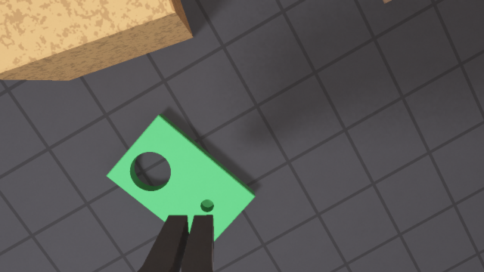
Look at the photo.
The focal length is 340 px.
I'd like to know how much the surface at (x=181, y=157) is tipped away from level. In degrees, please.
About 0 degrees.
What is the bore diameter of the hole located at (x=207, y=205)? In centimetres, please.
About 0.7 cm.
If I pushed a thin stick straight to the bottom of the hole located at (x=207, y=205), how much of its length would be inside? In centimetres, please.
About 0.7 cm.
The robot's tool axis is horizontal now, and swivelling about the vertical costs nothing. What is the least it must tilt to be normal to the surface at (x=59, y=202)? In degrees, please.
About 90 degrees.
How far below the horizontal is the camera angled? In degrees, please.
About 81 degrees.
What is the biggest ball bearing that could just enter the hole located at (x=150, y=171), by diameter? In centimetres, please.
About 2.2 cm.
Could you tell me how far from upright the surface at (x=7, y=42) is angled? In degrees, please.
About 90 degrees.
